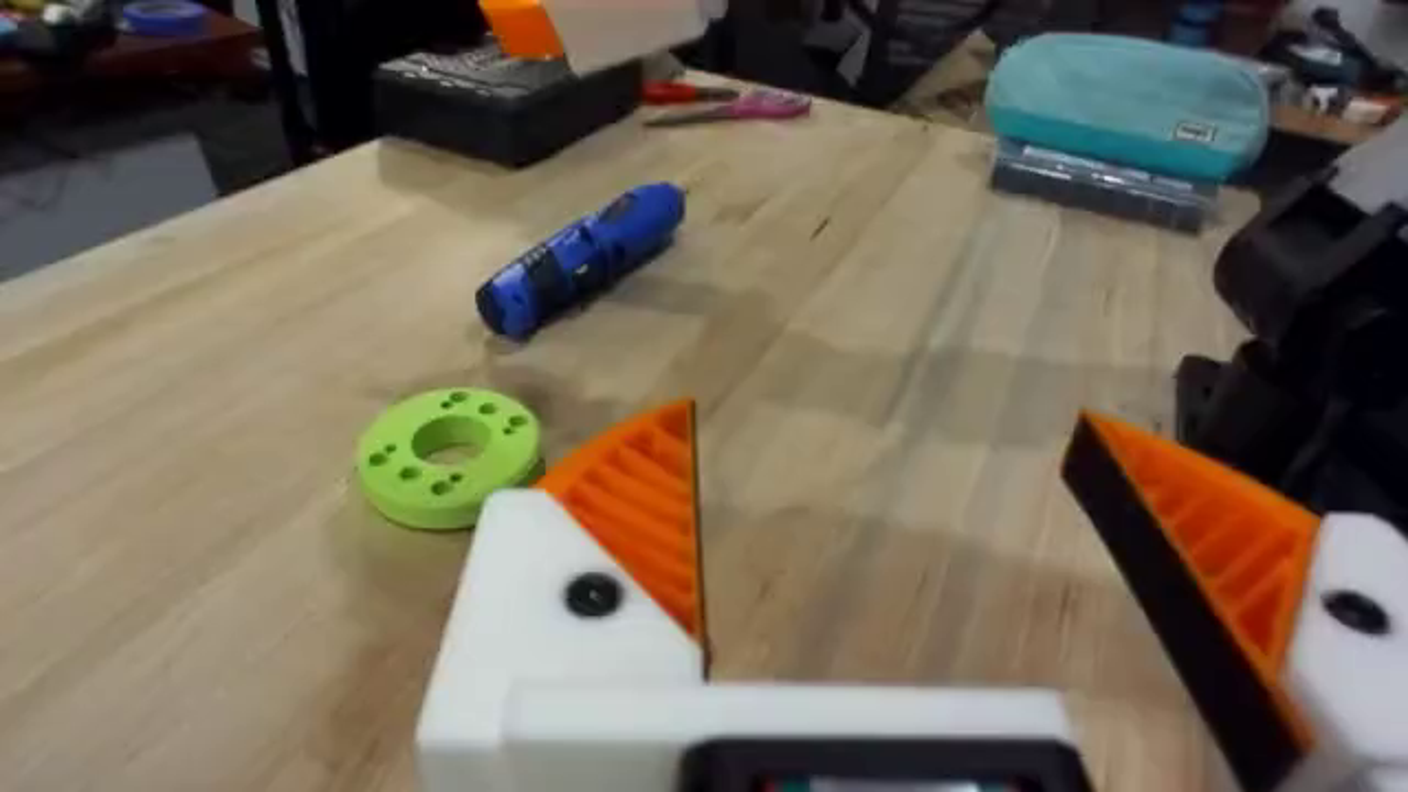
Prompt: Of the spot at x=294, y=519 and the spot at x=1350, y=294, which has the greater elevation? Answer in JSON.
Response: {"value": "spot at x=1350, y=294"}

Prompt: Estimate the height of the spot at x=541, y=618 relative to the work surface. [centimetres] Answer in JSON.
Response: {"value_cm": 19.4}

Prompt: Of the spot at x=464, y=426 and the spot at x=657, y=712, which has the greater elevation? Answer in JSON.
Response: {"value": "spot at x=657, y=712"}

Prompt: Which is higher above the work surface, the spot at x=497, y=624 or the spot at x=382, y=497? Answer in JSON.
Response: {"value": "spot at x=497, y=624"}

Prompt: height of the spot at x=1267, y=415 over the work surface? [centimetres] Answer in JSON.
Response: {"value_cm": 5.8}

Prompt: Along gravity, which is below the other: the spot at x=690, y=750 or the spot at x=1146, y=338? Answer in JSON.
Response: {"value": "spot at x=1146, y=338"}

